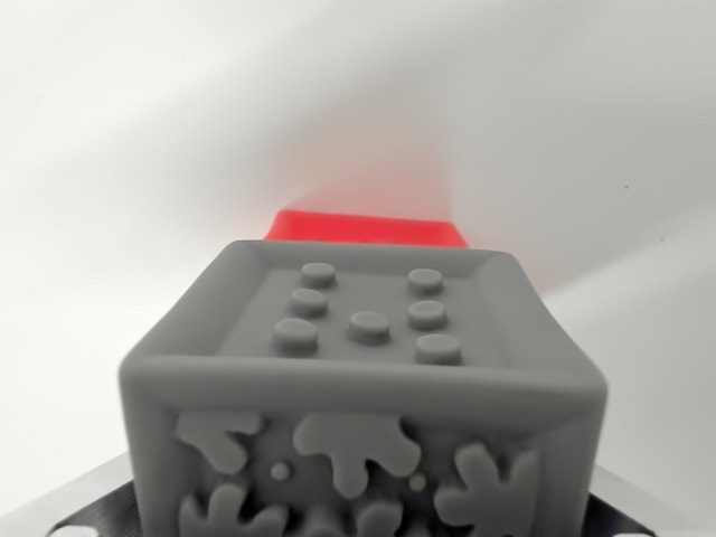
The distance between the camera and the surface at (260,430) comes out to 7.0 cm.
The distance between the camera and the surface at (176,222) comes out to 17.6 cm.
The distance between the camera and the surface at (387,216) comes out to 17.5 cm.
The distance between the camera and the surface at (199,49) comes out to 16.1 cm.
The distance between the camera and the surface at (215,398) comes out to 6.9 cm.
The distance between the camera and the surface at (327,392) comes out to 6.8 cm.
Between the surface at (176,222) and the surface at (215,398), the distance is 11.9 cm.
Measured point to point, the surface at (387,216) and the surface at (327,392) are 11.1 cm apart.
